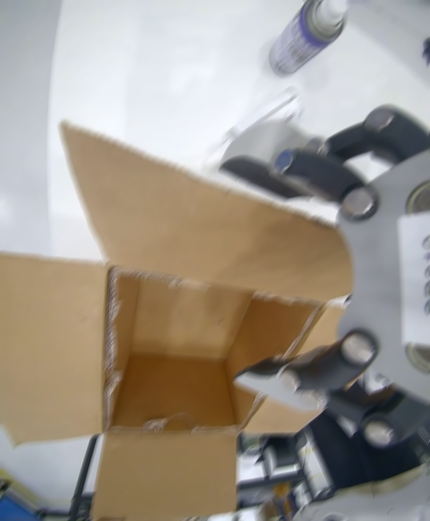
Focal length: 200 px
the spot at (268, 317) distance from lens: 12.9 inches.
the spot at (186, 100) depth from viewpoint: 9.8 inches.
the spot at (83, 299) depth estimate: 6.7 inches.
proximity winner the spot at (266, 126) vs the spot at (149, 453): The spot at (266, 126).
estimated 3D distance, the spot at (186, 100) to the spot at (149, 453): 20.6 inches.
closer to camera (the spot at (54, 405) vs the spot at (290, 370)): The spot at (290, 370).
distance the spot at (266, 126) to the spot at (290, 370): 3.9 inches.
